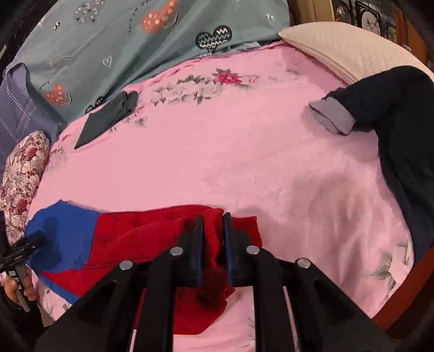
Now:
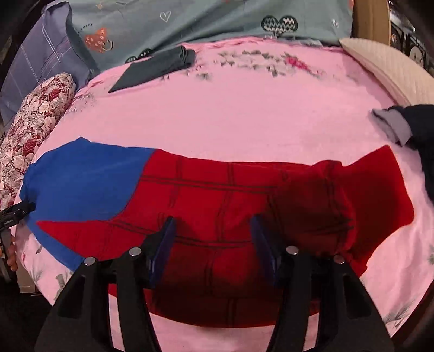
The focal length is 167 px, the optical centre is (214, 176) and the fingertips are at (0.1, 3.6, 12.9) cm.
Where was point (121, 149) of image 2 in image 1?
[82, 211]
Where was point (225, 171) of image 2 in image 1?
[141, 220]
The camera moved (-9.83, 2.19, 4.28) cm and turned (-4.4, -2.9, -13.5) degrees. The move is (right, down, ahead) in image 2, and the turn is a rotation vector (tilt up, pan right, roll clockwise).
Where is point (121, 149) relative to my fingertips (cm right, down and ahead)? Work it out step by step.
Match in image 1: (82, 211)
Lens distortion: too large to triangulate
Estimated depth ≈ 18.6 cm
Right of the camera ≈ -11.7 cm
Down from the camera ≈ -3.4 cm
Offset = (right, down, depth) - fingertips = (-11.7, -3.4, 18.6) - (0.1, 3.6, 12.9) = (-11.8, -7.0, 5.7) cm
Between the fingers? no
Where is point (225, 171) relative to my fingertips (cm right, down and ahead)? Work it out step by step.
Match in image 1: (141, 220)
Lens distortion: too large to triangulate
Estimated depth ≈ 14.7 cm
Right of the camera = (x - centre x) · depth / focal length = (225 - 214) · 14.7 / 167 = 1.0 cm
Down from the camera = (y - centre y) · depth / focal length = (171 - 176) · 14.7 / 167 = -0.4 cm
Offset = (right, down, depth) - fingertips = (1.0, -0.4, 14.7) - (0.1, 3.6, 12.9) = (0.9, -4.0, 1.8) cm
Between the fingers? no
